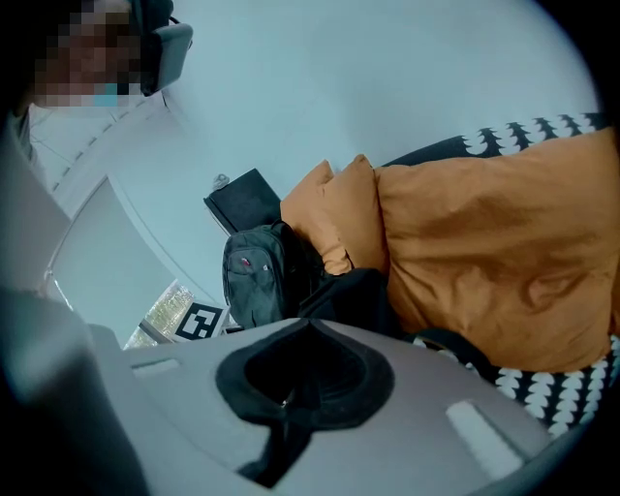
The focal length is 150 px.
### Quick one: depth of the spot at pixel (219, 197)?
about 31.9 inches

### Checking: how far is the spot at pixel (282, 139) from my camera right now?
about 23.2 inches

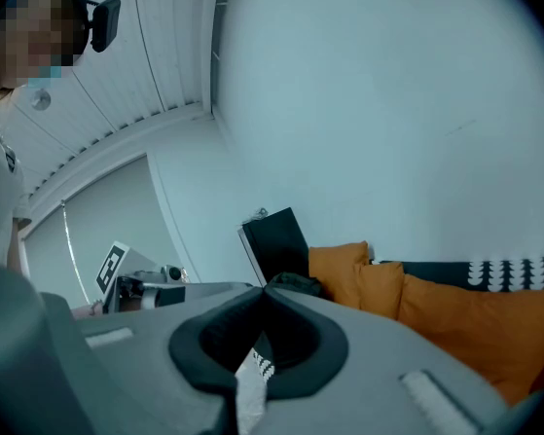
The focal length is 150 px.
### Quick one: depth of the spot at pixel (214, 98)?
about 65.0 inches

### Checking: how far is the spot at pixel (237, 258) from my camera right now?
about 63.1 inches

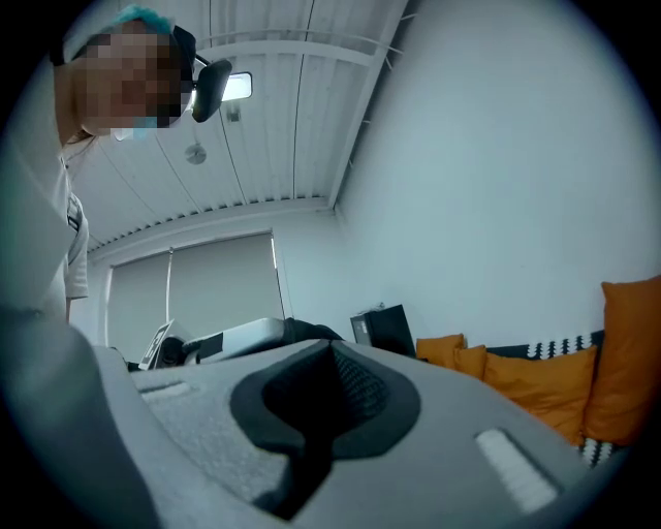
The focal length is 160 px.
### Quick one: depth of the spot at pixel (326, 138)?
about 61.9 inches

### Checking: how far is the spot at pixel (329, 321) from my camera right now?
about 72.9 inches

